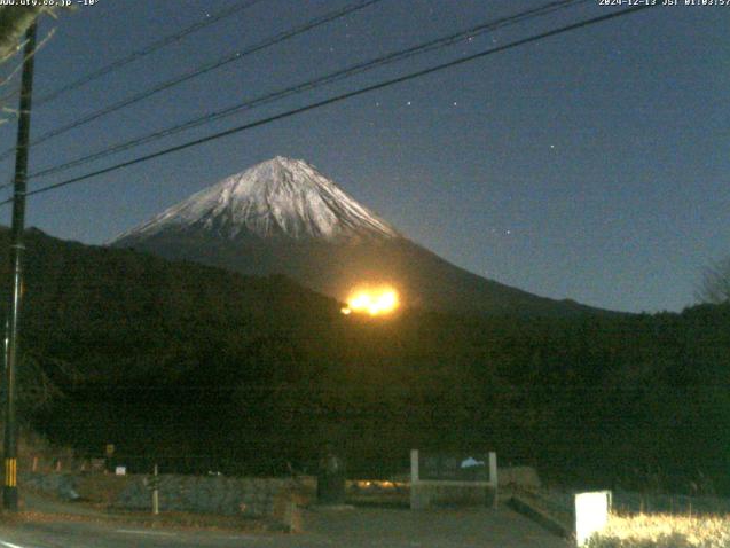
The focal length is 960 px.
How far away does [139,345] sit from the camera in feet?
147

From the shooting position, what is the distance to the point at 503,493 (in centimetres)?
2152

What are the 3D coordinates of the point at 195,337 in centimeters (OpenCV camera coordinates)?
(-813, 305, 4603)

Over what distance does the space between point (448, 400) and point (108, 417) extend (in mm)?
14488

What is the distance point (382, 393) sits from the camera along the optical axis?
42.7 meters

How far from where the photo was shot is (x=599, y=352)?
44.6 meters

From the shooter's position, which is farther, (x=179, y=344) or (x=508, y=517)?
(x=179, y=344)

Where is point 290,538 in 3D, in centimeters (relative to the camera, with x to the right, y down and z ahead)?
(-113, 400, 1453)

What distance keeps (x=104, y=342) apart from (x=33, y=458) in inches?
737

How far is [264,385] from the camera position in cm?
4225

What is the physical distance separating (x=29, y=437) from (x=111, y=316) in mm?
19429

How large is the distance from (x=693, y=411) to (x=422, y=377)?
12450 mm

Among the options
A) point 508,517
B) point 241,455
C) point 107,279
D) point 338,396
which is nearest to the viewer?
point 508,517

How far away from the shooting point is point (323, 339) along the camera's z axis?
48.7 metres

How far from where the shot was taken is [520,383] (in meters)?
44.0

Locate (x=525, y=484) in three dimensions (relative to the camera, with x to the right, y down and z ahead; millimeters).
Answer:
(4087, 5358, 24456)

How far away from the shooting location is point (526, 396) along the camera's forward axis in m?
42.3

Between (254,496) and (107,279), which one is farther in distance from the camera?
(107,279)

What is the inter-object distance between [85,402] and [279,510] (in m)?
24.1

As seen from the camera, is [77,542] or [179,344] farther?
[179,344]

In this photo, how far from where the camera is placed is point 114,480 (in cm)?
2407

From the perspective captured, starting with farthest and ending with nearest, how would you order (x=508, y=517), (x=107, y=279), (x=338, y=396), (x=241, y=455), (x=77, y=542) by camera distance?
(x=107, y=279)
(x=338, y=396)
(x=241, y=455)
(x=508, y=517)
(x=77, y=542)

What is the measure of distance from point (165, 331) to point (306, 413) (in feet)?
31.6
